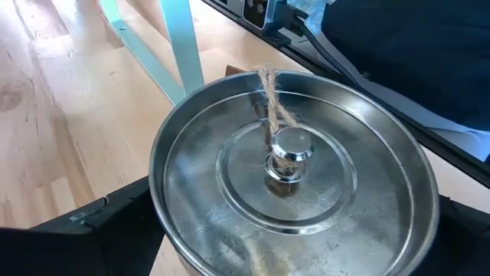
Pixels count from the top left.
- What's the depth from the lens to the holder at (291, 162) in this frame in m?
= 0.081
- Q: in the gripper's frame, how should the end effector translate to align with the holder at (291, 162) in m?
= right: 0.005, up: 0.021
